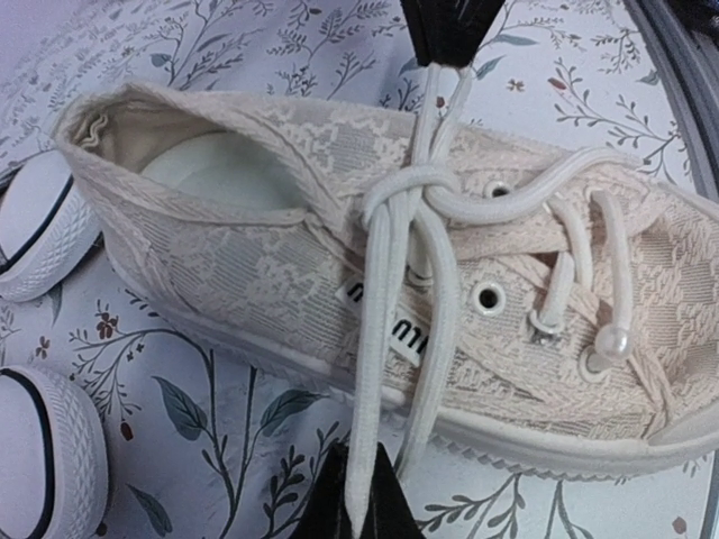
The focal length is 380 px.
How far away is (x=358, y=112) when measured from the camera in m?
0.094

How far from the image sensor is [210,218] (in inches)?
3.35

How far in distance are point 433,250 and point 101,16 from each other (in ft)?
1.632

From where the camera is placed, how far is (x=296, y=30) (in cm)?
22.0

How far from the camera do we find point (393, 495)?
0.221 feet

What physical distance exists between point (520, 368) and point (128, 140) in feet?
0.426

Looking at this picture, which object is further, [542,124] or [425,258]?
[542,124]

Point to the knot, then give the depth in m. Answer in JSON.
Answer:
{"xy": [410, 191], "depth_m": 0.081}

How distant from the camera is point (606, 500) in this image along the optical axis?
9.6cm

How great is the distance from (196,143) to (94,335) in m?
0.106

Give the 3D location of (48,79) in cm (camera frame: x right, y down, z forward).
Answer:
(-32.0, -19.3, 27.7)

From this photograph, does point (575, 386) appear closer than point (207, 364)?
Yes

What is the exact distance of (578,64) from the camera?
0.587ft

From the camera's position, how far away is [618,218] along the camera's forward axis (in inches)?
3.21

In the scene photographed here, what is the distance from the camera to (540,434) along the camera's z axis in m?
0.076

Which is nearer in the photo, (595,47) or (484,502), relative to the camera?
(484,502)

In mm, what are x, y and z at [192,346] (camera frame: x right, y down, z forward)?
(-65, 33, 141)

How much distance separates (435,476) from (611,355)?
0.070 meters
